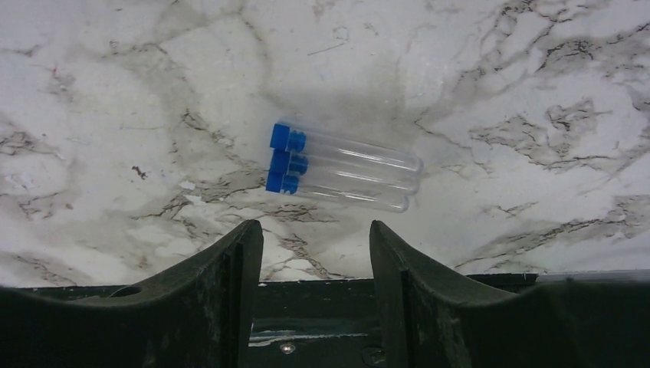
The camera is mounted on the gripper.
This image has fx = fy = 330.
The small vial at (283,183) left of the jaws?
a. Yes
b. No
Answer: a.
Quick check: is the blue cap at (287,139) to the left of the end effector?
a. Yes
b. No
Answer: a.
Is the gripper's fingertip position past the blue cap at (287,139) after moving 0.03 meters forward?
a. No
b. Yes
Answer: a.
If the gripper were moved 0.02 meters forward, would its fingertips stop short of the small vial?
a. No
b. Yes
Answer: b.
